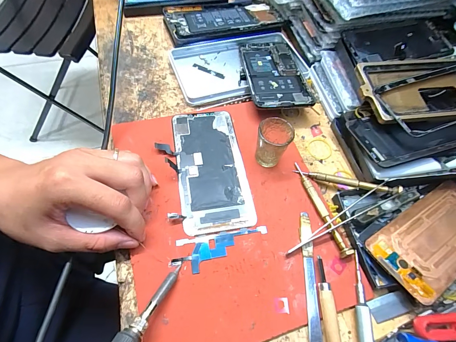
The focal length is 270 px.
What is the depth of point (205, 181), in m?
0.289
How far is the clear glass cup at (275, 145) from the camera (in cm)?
29.1
